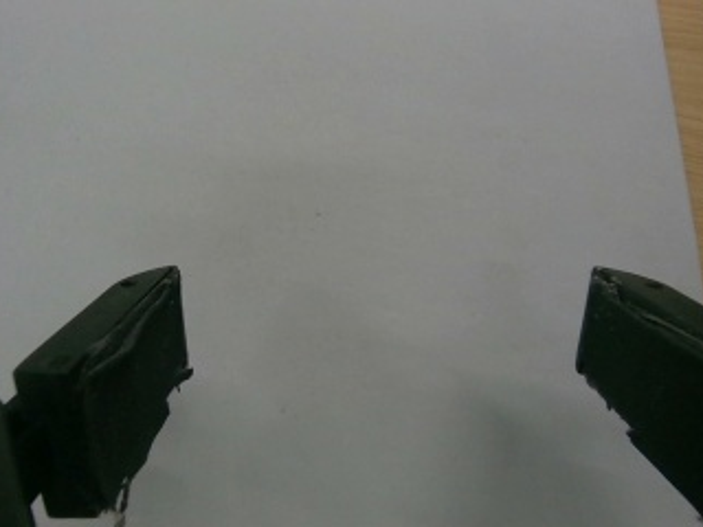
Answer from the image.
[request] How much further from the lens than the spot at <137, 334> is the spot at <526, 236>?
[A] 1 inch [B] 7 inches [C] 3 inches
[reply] C
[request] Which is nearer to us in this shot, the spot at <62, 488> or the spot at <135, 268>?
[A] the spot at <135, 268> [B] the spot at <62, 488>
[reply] B
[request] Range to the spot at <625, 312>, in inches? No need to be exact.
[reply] 3 inches
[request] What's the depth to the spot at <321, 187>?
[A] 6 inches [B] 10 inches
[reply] A
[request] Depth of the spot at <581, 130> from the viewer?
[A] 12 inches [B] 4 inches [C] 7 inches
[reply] C
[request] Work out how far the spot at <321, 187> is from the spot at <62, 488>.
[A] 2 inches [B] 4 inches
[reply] B
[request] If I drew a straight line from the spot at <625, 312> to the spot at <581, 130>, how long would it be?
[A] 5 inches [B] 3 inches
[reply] A
